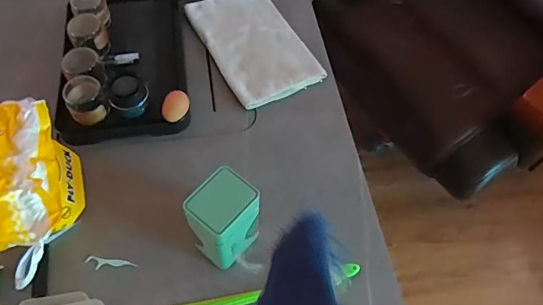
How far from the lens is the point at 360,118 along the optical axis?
1.631 metres

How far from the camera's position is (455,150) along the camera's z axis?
51.02 inches

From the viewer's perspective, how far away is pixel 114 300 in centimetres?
71.3

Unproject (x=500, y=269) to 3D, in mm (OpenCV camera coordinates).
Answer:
(815, 417, 1633)

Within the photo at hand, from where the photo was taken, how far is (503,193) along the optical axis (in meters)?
1.712

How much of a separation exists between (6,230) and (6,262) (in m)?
0.118

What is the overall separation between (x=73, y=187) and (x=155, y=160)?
0.150 metres

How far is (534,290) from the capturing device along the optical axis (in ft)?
5.336

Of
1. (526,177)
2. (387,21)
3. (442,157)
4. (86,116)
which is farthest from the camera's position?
(526,177)

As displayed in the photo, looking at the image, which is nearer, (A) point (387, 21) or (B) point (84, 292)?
(B) point (84, 292)

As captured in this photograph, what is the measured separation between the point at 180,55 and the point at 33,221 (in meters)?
0.444

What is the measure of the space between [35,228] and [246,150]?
1.190ft

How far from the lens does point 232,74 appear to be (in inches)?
35.81

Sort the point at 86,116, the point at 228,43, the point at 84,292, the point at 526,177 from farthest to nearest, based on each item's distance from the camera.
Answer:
the point at 526,177 → the point at 228,43 → the point at 86,116 → the point at 84,292

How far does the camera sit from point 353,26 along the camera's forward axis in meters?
1.533

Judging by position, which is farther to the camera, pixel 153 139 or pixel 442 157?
pixel 442 157

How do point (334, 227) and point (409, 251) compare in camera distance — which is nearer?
point (334, 227)

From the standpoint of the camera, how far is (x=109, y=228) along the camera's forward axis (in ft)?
2.419

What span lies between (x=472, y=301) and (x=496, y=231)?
27.7 cm

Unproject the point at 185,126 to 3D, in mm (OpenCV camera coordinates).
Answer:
(-161, -49, 849)

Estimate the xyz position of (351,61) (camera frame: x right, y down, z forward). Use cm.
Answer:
(27.4, -31.4, 156.7)

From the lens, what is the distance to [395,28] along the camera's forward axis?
151.0 centimetres

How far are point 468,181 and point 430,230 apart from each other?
418 millimetres
